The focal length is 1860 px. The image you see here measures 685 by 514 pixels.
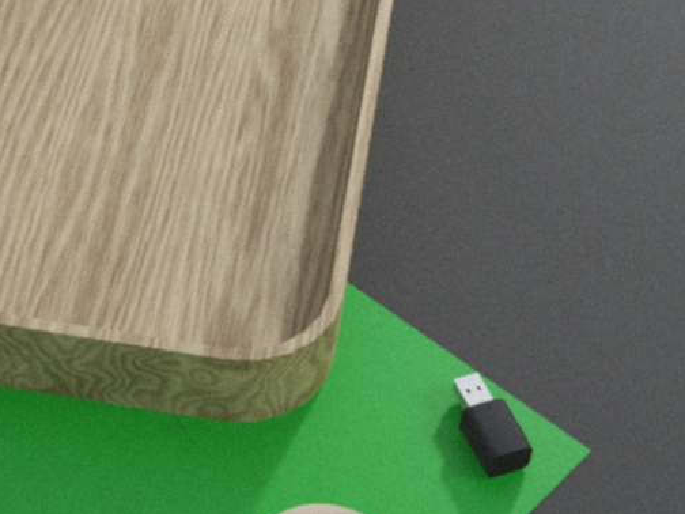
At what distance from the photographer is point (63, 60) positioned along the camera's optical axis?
660mm

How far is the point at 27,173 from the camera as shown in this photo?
0.620m

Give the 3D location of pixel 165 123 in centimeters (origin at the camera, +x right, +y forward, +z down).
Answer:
(-6.1, 64.2, -4.6)

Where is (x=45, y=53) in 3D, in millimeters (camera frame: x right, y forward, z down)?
(-106, 661, -73)

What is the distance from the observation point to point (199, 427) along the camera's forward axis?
55.8cm

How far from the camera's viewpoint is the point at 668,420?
57.7 centimetres

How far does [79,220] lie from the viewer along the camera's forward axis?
0.607 m

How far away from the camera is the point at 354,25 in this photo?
687 mm

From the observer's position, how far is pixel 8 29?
2.193 feet

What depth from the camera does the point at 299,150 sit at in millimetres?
639

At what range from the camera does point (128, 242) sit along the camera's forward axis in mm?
603
